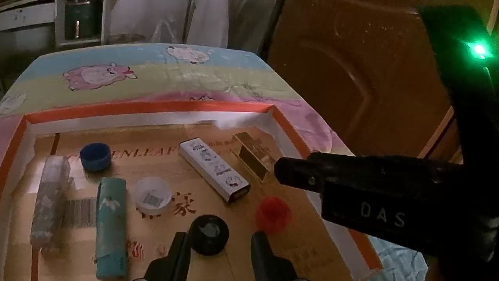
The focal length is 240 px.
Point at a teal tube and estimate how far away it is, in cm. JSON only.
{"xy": [112, 226], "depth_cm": 15.5}
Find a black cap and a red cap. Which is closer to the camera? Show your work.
Black cap: at (208, 234), depth ≈ 17.0 cm
Red cap: at (273, 214), depth ≈ 19.6 cm
Comparison: 17.0 < 19.6
Answer: black cap
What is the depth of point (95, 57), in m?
0.386
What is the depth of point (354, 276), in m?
0.177
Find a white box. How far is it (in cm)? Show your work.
Pixel: (214, 170)
Endpoints: (203, 178), (223, 159)
Size in the image = √((223 - 203)² + (178 - 159)²) = 28 px
Actual size ≈ 2.6 cm
Distance = focal length · actual size / size in the image = 240 · 2.6 / 28 = 22.3 cm
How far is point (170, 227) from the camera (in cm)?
17.9
